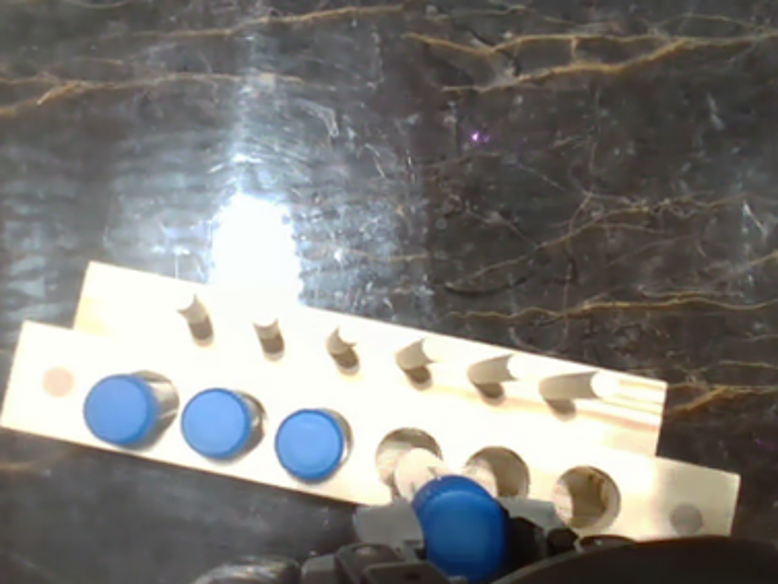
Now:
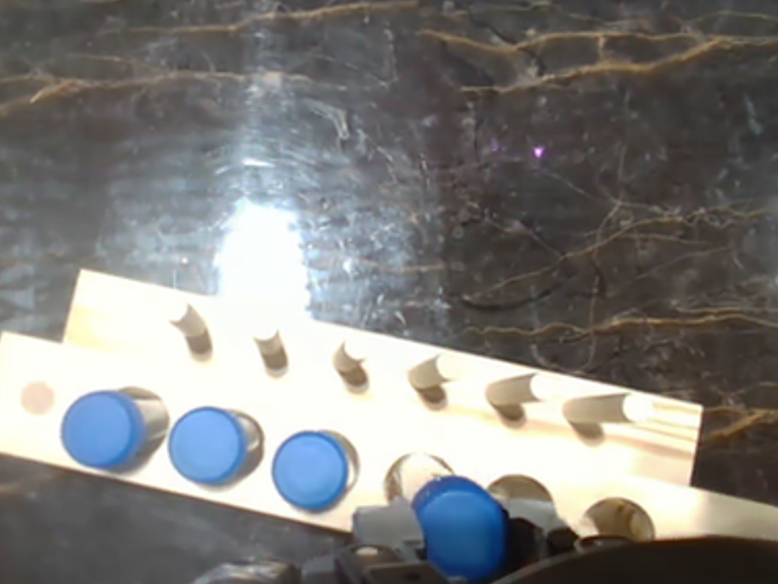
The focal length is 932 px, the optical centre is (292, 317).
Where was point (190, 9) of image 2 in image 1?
[188, 14]
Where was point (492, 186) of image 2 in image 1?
[472, 180]
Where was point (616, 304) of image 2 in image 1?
[587, 289]
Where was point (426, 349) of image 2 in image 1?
[412, 333]
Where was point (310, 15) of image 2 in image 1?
[301, 19]
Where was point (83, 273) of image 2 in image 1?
[92, 265]
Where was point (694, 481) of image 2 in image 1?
[659, 452]
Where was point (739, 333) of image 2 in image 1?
[701, 315]
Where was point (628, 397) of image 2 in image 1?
[596, 375]
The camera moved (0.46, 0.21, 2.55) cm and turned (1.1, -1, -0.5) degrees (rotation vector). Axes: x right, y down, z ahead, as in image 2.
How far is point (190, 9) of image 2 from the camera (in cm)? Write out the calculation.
Match in image 1: (188, 14)
Lens distortion: small
With the camera's turn undone = (188, 14) rotated by (-1.1, 1, 0.5) degrees = (208, 33)
Disparity in y = 33 - 9 = 24 px
Pixels from centre = 33 - 317 = -284 px
Depth = (focal length * move down - pixels from centre * move ahead) / disparity = (932 * 0.21 - (-284) * 2.55) / 24 = (195.72 - (-724.2)) / 24 = 919.92 / 24 = 38.3 cm
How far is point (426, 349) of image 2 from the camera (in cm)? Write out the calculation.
Match in image 1: (412, 333)
Lens distortion: small
With the camera's turn undone = (412, 333) rotated by (-1.1, 1, 0.5) degrees = (428, 352)
Disparity in y = 352 - 349 = 3 px, too small to triangulate
Depth by eye ~ 34.5 cm
